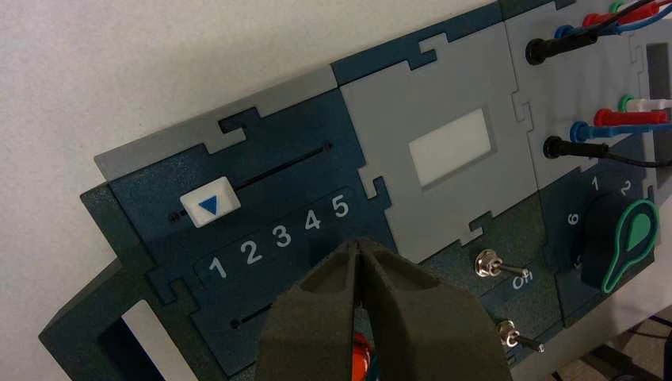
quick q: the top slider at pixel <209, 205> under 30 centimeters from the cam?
Yes

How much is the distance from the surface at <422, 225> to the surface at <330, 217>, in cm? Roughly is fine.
Approx. 5 centimeters

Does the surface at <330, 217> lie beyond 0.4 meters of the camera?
No

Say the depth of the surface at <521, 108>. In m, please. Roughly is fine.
Approx. 0.19 meters

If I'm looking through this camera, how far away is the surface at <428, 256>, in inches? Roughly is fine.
Approx. 7 inches

